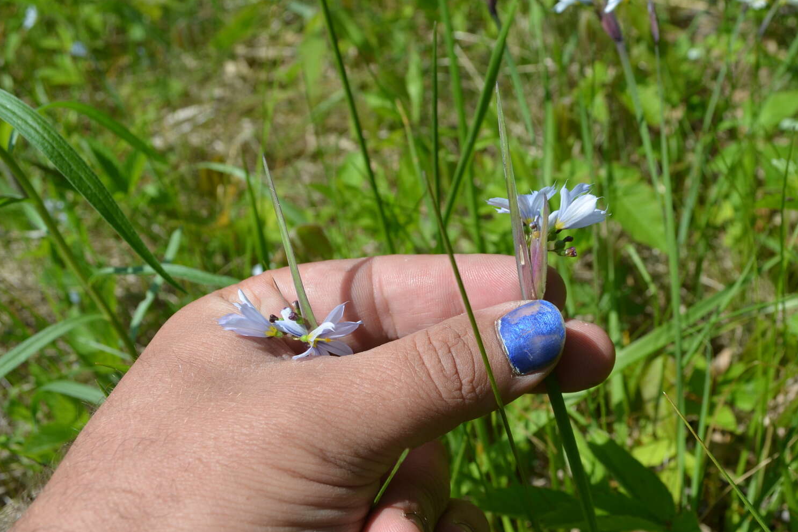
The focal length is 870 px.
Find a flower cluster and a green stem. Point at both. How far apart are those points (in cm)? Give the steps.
Flower cluster: at (291, 328), depth ≈ 20.4 cm
Green stem: at (668, 235), depth ≈ 25.5 cm
Gap across the image ≈ 10.0 cm
Depth gap = 25.5 − 20.4 = 5.1 cm
Total distance = √(gap across the image² + depth gap²) = √(10.0² + 5.1²) = 11.2 cm
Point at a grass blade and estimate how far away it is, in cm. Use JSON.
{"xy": [486, 89], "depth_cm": 17.7}
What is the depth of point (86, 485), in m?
0.183
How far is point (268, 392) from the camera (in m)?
0.189
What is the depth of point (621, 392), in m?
0.305
